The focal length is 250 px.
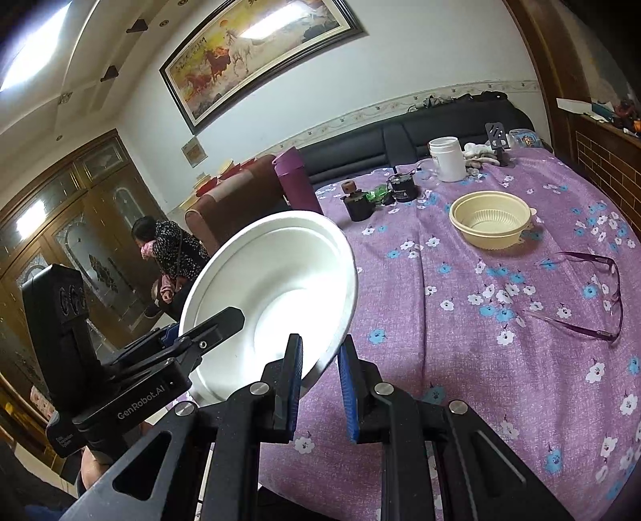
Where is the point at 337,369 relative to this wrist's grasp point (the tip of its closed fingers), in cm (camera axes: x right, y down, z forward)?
(2.4, 7.6, 15.5)

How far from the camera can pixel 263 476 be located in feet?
0.648

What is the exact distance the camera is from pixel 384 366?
0.259 m

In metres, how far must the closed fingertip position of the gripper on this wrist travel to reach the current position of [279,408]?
0.060

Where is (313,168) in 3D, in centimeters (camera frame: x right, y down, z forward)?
(-2.3, -80.1, 169.0)

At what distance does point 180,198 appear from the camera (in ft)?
8.956

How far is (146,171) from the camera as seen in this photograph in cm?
257.8

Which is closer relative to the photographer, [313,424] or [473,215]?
[313,424]

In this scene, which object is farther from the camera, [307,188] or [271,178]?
[271,178]

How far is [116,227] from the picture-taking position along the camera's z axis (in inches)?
89.29

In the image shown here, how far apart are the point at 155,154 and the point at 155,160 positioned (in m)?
0.086

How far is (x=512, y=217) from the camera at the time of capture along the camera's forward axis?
31.7 cm

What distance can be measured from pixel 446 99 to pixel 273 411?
1.865 m

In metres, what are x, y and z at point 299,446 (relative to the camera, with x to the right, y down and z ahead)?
(-0.018, 0.177, 0.214)

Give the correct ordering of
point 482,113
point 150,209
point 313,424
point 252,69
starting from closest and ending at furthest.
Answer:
point 313,424, point 482,113, point 252,69, point 150,209

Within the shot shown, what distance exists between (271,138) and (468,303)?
6.923 feet

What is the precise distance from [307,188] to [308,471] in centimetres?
50.9

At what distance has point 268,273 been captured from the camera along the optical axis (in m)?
0.203

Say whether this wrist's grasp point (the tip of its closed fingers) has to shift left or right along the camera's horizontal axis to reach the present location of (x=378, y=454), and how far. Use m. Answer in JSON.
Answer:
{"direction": "right", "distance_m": 0.056}

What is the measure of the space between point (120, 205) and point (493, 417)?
358.1 cm

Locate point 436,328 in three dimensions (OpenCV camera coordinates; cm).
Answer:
(14.5, 6.3, 26.8)

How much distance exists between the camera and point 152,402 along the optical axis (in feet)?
0.299

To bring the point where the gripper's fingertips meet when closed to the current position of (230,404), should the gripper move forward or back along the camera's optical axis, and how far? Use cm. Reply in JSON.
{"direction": "back", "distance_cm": 6.1}

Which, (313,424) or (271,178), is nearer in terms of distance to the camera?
(313,424)

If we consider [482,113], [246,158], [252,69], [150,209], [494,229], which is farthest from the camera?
[150,209]

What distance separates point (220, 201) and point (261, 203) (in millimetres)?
390

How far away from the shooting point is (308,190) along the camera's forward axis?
52.3 cm
